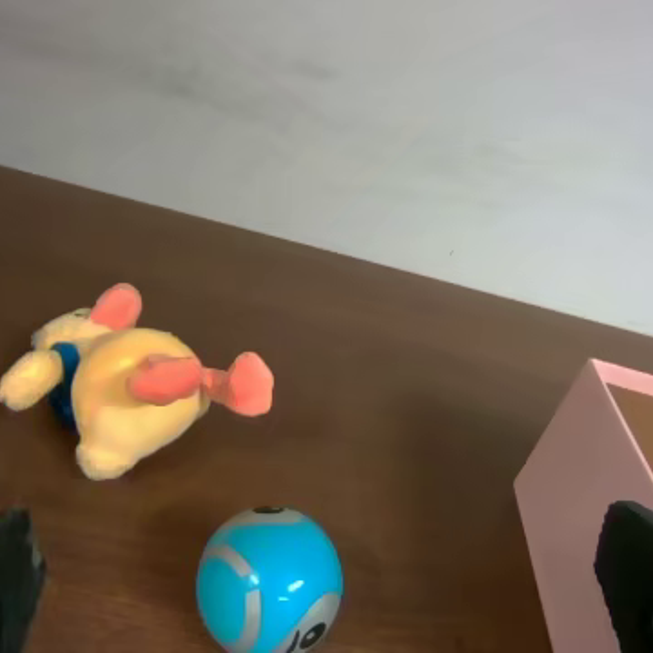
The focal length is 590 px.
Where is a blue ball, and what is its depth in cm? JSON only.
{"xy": [269, 568], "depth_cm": 21.6}
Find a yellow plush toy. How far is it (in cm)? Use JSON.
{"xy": [131, 389], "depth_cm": 25.5}
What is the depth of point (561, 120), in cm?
54.6
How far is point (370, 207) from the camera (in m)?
0.594
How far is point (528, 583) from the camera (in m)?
0.313
